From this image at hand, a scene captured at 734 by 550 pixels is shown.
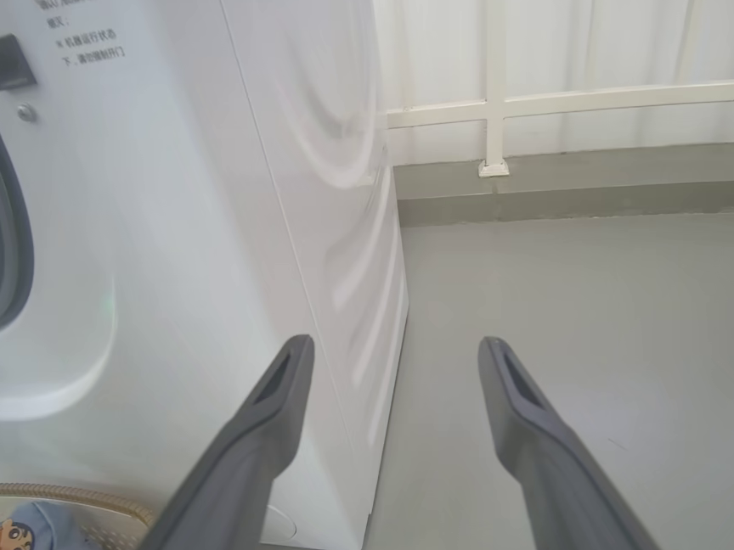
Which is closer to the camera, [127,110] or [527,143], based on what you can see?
[127,110]

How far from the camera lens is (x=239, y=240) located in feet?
0.708

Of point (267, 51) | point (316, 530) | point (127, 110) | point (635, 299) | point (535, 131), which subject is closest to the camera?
point (127, 110)

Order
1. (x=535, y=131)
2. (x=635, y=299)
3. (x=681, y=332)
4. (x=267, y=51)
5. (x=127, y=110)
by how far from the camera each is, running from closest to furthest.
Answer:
(x=127, y=110)
(x=267, y=51)
(x=681, y=332)
(x=635, y=299)
(x=535, y=131)

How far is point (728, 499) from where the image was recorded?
0.395 m

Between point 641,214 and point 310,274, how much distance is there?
93.3 cm

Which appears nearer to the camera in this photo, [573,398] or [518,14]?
[573,398]

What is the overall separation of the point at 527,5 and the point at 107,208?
102.5 cm

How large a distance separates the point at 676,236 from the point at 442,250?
484mm

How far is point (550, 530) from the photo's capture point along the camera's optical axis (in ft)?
0.210

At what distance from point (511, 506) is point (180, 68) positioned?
48.4 centimetres

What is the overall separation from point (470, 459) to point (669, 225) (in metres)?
0.741

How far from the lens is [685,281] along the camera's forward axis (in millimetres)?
716

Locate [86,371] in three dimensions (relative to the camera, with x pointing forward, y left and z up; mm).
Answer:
(311, 210, -72)

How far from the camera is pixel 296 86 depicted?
0.284 meters

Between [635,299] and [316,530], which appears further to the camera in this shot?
[635,299]

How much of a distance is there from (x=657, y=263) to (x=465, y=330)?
412mm

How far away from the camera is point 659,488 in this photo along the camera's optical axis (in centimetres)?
41.9

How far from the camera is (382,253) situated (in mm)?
545

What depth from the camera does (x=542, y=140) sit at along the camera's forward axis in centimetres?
114.8

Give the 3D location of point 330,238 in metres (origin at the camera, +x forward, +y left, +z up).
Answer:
(0.339, 0.030, 0.028)

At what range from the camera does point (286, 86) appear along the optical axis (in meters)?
0.270

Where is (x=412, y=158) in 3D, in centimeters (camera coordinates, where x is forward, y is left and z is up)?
(118.8, -12.4, 32.2)
